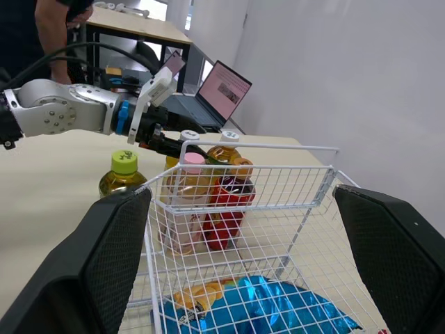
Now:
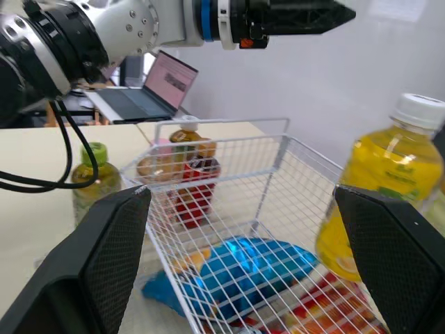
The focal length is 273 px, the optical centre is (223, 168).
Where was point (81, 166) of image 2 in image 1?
[110, 173]
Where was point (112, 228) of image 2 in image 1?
on the gripper
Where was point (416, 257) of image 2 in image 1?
on the gripper
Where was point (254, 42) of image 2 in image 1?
moved
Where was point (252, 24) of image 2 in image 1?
moved
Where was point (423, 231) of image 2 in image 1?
on the gripper
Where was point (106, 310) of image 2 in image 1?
on the gripper
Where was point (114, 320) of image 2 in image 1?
on the gripper
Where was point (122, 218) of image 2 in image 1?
on the gripper
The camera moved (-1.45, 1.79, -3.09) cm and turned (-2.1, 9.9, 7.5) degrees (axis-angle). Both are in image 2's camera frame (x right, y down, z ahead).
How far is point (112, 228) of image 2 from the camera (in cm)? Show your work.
Match in image 1: it moves with the camera, so can't triangulate
Depth by eye ~ 6.8 cm
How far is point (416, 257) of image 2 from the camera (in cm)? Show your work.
Match in image 1: it moves with the camera, so can't triangulate
Depth by eye ~ 6.2 cm
